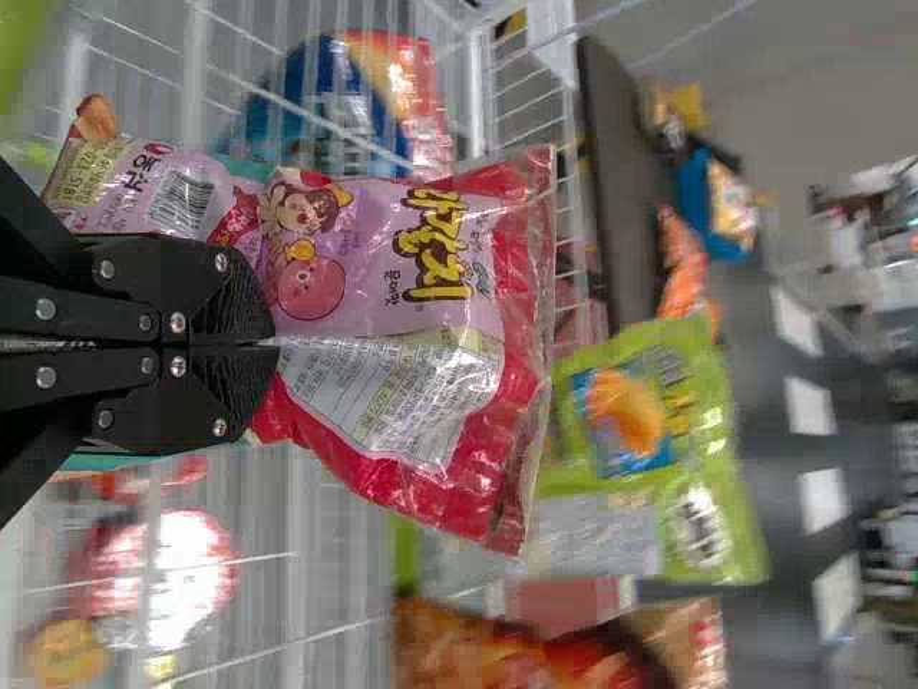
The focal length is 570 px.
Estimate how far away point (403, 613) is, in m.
0.356
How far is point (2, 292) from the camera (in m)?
0.091
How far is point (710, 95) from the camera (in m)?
1.643
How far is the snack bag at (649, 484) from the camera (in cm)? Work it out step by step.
Actual size ≈ 15.2 cm
Endpoints: (649, 322), (649, 574)
Apparent size = 574 − 322 = 252 px
Distance from the camera = focal length × actual size / apparent size = 570 × 15.2 / 252 = 34.4 cm
